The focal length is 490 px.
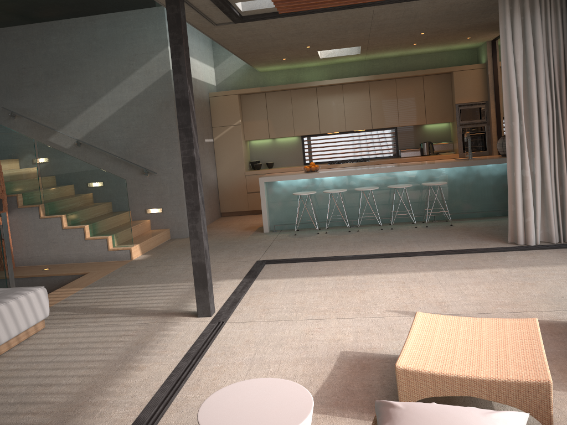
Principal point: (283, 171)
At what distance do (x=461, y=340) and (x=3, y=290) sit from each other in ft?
12.0

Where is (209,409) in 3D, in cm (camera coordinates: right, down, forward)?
(-31, 98, 201)

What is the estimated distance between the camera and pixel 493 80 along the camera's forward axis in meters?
9.07

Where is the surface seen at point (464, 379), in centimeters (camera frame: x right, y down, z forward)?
(86, 99, 232)

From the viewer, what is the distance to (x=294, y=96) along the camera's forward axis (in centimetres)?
995

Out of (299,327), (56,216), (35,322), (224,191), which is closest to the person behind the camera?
(299,327)

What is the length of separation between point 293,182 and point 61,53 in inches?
175

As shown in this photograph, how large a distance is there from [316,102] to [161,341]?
6.91m

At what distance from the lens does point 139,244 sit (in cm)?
698

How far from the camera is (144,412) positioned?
273 cm

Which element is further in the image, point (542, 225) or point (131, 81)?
point (131, 81)

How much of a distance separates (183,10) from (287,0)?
107 cm

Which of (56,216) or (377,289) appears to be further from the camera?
(56,216)

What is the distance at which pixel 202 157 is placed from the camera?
9.25 m

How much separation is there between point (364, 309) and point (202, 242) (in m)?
1.47

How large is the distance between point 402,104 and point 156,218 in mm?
5154

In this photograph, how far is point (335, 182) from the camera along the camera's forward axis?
7.87m

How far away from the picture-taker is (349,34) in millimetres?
7296

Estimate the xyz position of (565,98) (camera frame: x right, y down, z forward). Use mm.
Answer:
(3153, -814, 5480)

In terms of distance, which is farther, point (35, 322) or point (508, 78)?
point (508, 78)

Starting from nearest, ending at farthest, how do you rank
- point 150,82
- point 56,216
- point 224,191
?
point 56,216 < point 150,82 < point 224,191

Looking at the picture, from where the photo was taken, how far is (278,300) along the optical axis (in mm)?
4524

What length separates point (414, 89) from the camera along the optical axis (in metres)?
9.62
